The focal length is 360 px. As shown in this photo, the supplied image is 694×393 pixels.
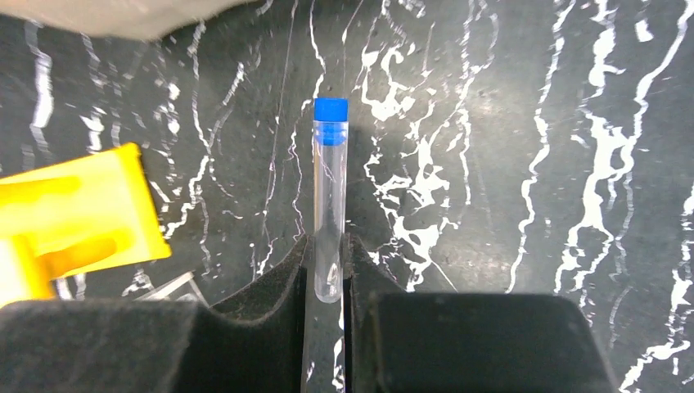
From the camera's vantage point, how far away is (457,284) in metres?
0.224

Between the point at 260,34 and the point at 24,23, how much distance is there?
15.7cm

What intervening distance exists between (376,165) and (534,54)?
0.108 meters

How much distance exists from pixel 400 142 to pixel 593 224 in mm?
124

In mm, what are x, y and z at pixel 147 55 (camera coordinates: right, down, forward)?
(-126, -91, 222)

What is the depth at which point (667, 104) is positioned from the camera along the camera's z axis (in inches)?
7.61

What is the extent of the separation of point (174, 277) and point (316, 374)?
0.392 feet

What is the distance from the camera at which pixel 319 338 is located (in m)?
0.242

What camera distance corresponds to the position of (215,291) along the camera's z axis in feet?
0.801

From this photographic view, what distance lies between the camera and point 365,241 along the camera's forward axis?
226 millimetres

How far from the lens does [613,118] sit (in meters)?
0.198

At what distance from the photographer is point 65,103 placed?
0.234 metres

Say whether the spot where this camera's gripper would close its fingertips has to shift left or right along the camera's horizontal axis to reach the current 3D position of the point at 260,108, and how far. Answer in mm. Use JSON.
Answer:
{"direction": "left", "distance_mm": 46}

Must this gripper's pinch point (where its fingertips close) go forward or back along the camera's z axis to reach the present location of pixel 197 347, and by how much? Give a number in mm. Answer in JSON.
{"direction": "back", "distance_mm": 114}

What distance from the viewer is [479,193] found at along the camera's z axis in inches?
8.38

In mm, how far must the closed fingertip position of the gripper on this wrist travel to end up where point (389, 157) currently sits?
86

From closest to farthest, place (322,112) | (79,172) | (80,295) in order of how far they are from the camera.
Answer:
1. (322,112)
2. (79,172)
3. (80,295)

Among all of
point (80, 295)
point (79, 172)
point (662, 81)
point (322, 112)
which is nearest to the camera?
point (322, 112)

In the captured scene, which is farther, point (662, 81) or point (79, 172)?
point (79, 172)

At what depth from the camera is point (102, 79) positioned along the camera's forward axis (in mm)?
228

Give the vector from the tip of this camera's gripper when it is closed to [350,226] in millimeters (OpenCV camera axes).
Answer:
(10, -1, 76)

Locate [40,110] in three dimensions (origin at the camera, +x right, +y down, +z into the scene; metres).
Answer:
(-0.207, -0.061, 0.236)

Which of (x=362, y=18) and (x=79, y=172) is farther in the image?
(x=79, y=172)

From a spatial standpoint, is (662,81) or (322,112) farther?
(662,81)

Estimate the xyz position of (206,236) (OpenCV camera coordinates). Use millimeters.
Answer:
(-95, 24, 238)

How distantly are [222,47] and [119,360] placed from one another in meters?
0.222

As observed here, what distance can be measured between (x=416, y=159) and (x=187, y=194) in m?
0.151
